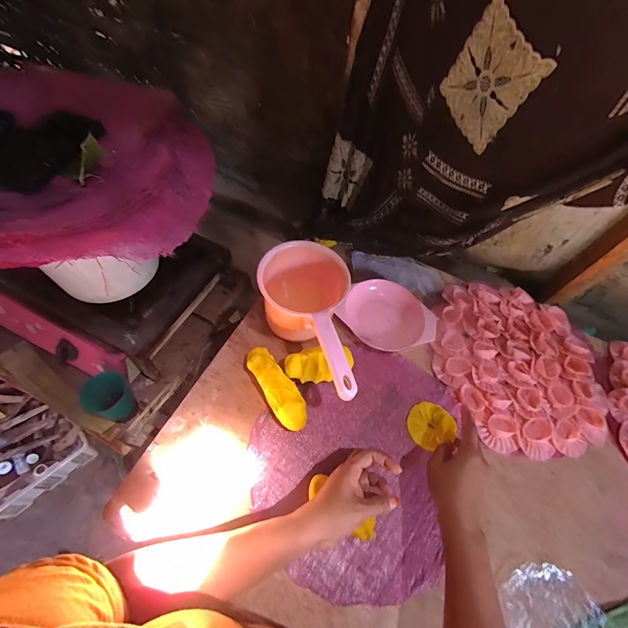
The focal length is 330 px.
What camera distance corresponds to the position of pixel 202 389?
522mm

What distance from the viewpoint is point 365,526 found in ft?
1.47

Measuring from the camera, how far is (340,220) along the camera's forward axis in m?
0.75

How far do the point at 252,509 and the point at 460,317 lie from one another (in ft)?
1.60

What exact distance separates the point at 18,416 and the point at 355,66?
4.957 feet

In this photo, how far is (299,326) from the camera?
51.6cm

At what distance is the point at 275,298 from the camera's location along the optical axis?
1.908 ft

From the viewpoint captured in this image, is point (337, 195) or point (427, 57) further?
point (337, 195)

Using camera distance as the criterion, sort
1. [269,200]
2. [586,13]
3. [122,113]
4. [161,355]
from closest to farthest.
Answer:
[586,13]
[122,113]
[161,355]
[269,200]

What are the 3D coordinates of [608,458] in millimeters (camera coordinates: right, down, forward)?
(479, 235, 540)

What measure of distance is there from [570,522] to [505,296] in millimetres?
390

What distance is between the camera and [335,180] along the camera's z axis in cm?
67.6

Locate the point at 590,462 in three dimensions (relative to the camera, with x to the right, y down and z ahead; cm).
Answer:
(44.6, 24.0, 53.5)

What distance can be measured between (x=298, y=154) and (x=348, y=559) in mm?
835

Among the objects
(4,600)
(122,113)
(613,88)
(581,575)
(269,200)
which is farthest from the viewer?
(269,200)

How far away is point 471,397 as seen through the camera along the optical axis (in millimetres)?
561

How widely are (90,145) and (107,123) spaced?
19.1 centimetres

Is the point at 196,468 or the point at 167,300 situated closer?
the point at 196,468

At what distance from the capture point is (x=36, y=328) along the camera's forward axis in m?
0.72

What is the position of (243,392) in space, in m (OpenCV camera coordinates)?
(-0.112, 0.124, 0.528)

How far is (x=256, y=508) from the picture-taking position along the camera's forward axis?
0.45 m

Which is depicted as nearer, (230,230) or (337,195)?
(337,195)

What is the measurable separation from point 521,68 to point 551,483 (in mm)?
597
